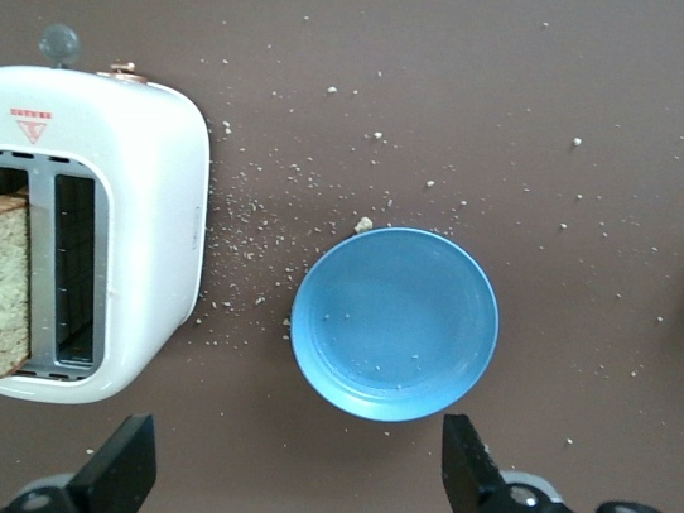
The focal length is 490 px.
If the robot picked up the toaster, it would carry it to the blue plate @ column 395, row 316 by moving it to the right in the frame.
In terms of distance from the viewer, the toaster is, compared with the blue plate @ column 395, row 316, closer.
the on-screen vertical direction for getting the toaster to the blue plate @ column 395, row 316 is down
